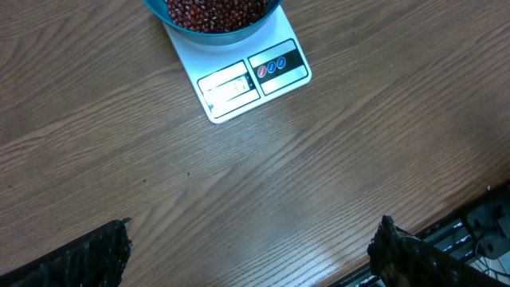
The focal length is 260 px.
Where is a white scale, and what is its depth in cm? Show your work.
Location: (243, 72)
Opposite edges: (188, 76), (292, 28)
Span in the image = sqrt((292 - 188)**2 + (76 - 28)**2) = 115 px
Physical span ~ 15.2 cm
Depth = focal length * physical span / span in the image = 260 * 15.2 / 115 = 34.4 cm
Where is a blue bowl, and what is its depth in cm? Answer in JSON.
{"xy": [220, 40], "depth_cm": 28.5}
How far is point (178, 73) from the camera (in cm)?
35.4
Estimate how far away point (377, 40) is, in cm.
37.6
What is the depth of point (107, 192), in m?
0.337
